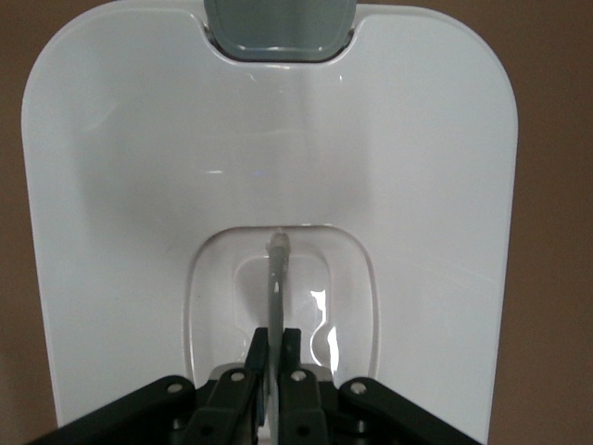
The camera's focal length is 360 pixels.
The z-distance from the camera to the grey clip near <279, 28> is 15 centimeters.
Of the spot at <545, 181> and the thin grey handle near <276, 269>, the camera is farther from the spot at <545, 181>.
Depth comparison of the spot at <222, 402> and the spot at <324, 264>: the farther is the spot at <324, 264>.
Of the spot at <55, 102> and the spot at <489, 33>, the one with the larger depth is the spot at <489, 33>.
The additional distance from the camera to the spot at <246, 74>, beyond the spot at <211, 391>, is 4 centimeters.
